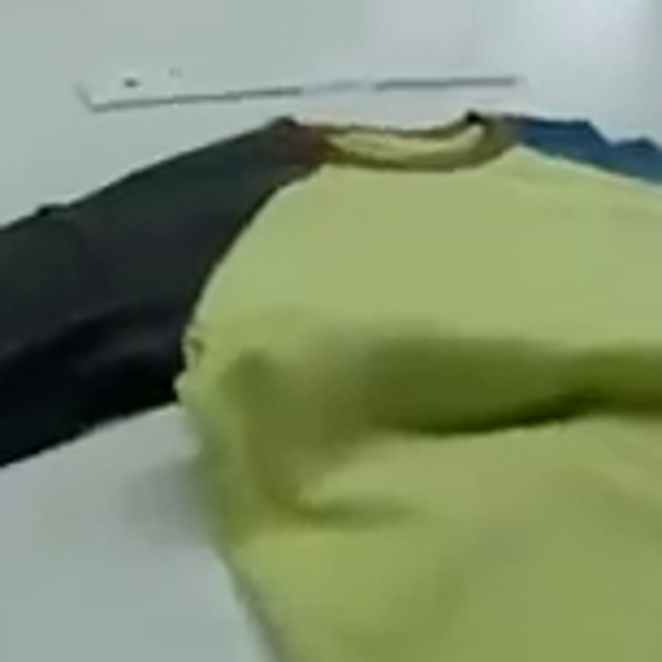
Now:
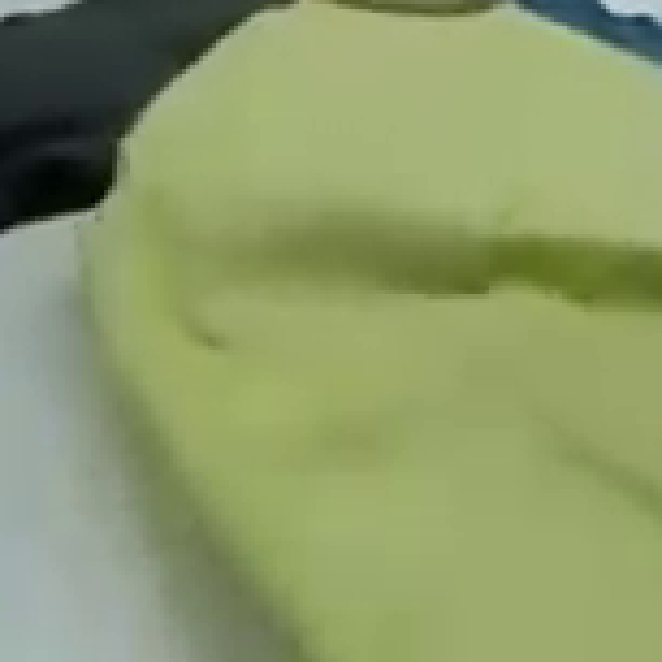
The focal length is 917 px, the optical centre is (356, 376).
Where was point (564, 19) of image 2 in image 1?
[571, 155]
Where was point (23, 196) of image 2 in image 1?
[89, 400]
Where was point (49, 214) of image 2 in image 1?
[121, 414]
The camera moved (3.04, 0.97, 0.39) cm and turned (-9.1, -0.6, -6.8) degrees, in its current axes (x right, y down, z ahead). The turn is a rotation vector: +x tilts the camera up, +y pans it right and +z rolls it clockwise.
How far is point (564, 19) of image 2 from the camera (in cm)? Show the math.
Match in image 1: (571, 155)
Lens distortion: too large to triangulate
Estimated depth ≈ 45.8 cm
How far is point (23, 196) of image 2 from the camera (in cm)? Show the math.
Match in image 1: (89, 400)
Lens distortion: too large to triangulate
Estimated depth ≈ 27.4 cm
